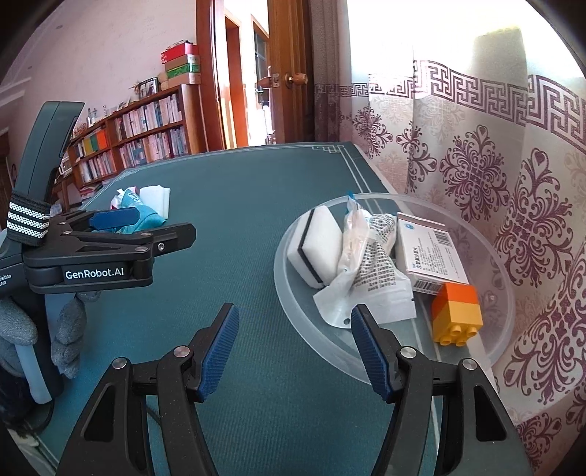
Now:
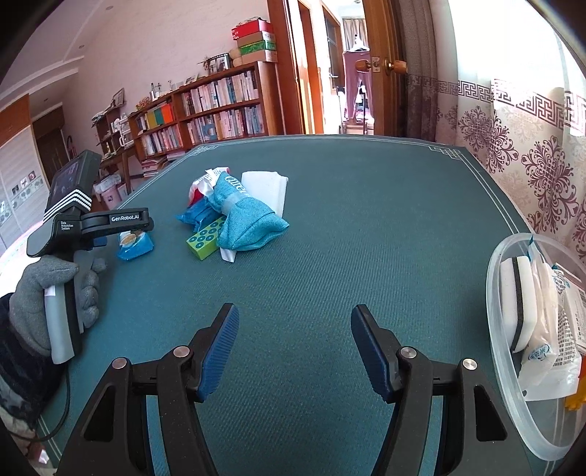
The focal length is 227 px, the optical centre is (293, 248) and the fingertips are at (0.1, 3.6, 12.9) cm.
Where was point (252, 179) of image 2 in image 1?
[145, 193]
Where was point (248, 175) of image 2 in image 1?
[143, 190]
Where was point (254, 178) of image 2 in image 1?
[146, 192]
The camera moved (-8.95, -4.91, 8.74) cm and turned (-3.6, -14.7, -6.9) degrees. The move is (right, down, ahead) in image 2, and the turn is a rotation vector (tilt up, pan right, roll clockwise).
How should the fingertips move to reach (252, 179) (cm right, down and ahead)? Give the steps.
Same point in image 1: (145, 193)
Lens distortion: too large to triangulate
Depth ≈ 23.5 cm
Right of the camera ≈ -4.5 cm
Down from the camera ≈ -7.5 cm
From the fingertips = (right, down, depth) − fingertips = (-4.5, -7.5, 23.5) − (0.1, 3.6, 12.9) = (-4.6, -11.1, 10.6) cm
Would the fingertips close on that exact spot? no
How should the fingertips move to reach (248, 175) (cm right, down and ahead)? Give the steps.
Same point in image 1: (143, 190)
Lens distortion: too large to triangulate
Depth ≈ 23.9 cm
Right of the camera ≈ -5.0 cm
Down from the camera ≈ -8.1 cm
From the fingertips = (right, down, depth) − fingertips = (-5.0, -8.1, 23.9) − (0.1, 3.6, 12.9) = (-5.1, -11.7, 11.0) cm
Would the fingertips close on that exact spot? no
